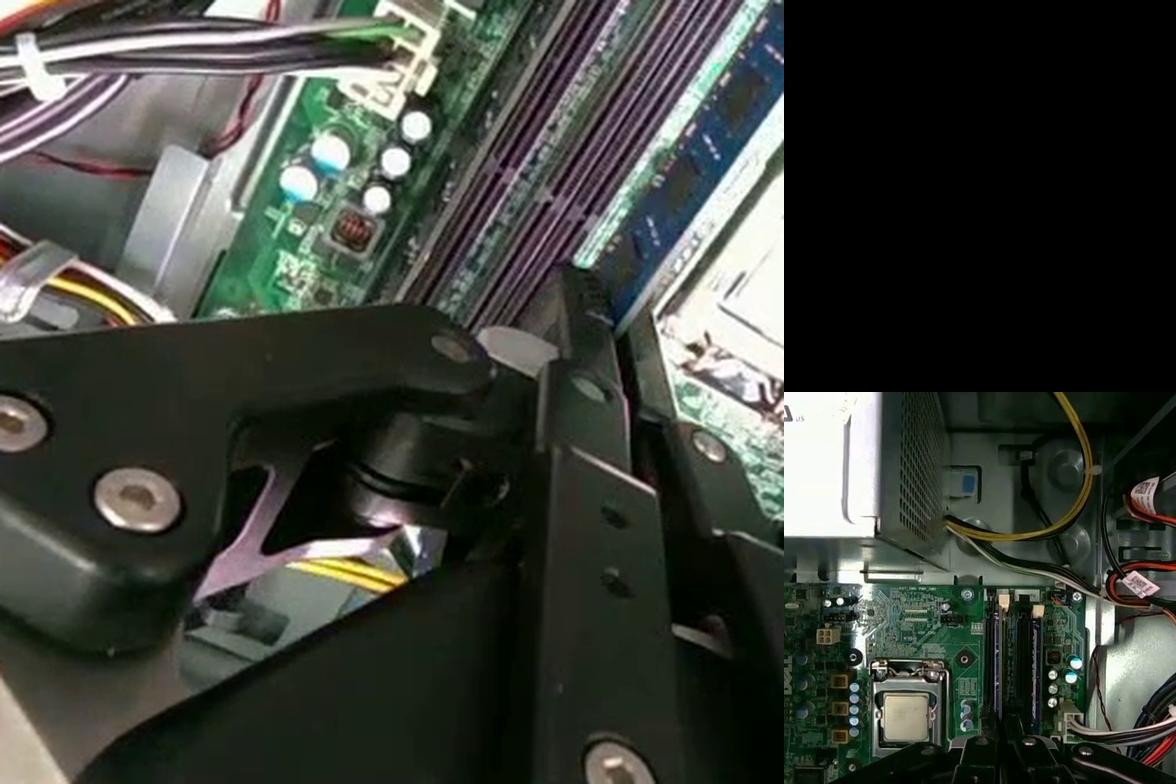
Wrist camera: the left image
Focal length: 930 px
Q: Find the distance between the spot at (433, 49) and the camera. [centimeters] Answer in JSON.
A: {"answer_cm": 16.7}
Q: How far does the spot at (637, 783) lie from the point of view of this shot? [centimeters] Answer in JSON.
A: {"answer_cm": 6.3}
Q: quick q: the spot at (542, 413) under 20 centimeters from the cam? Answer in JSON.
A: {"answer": true}
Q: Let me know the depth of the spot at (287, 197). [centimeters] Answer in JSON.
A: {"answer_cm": 20.0}
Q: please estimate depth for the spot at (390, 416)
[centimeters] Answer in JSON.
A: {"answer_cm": 10.7}
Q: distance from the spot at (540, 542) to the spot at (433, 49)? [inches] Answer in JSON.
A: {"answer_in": 4.4}
